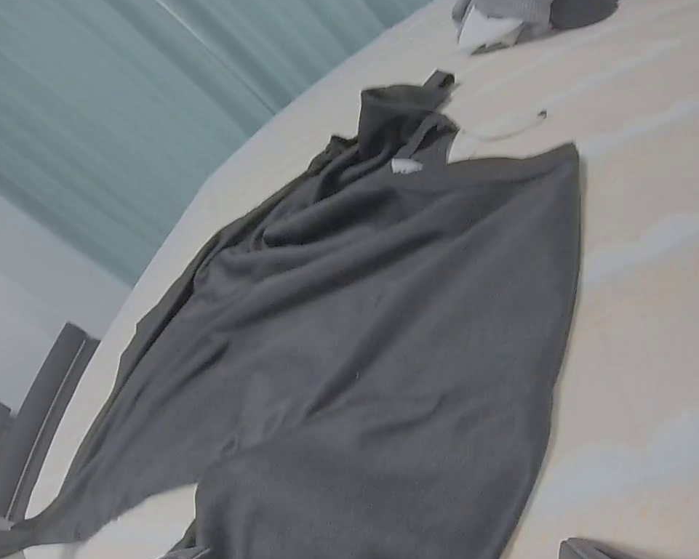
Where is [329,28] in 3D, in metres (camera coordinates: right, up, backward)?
(-0.090, 0.988, -1.389)

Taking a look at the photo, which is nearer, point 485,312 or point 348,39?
point 485,312

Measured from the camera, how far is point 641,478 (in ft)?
0.238

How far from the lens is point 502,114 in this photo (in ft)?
0.821

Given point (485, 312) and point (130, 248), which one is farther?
point (130, 248)

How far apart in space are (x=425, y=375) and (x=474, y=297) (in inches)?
1.51

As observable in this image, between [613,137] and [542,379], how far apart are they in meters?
0.142

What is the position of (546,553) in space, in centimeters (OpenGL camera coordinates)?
(5.4, -7.2, -7.6)

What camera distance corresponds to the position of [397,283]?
0.189 meters

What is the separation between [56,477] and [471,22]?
92.1cm

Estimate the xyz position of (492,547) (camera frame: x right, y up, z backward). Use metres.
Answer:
(0.041, -0.075, -0.085)

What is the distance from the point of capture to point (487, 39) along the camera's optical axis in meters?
0.346

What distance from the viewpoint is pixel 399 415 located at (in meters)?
0.134

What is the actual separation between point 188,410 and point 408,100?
304 millimetres

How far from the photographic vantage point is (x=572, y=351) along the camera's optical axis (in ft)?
0.368

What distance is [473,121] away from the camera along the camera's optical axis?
0.885 ft

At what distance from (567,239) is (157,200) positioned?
7.289 feet

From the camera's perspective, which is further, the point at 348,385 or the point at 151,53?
the point at 151,53

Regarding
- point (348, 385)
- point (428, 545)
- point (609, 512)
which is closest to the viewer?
point (609, 512)

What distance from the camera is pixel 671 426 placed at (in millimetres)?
76

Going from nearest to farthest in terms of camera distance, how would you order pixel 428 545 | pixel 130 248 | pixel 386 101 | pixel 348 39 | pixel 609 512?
pixel 609 512 < pixel 428 545 < pixel 386 101 < pixel 348 39 < pixel 130 248

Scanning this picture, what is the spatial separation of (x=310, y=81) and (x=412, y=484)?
5.565ft

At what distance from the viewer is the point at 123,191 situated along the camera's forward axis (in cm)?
196.5
